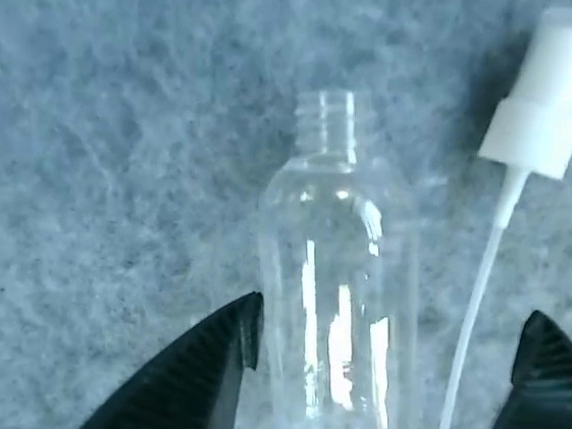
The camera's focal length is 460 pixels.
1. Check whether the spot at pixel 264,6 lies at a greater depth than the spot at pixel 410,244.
No.
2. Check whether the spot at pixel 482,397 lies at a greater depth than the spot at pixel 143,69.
Yes.
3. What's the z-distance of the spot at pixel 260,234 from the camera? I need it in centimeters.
14.5
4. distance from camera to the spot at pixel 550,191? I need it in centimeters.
14.7
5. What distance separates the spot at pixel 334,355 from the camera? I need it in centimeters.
14.2
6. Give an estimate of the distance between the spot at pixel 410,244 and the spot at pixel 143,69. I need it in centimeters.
9.6
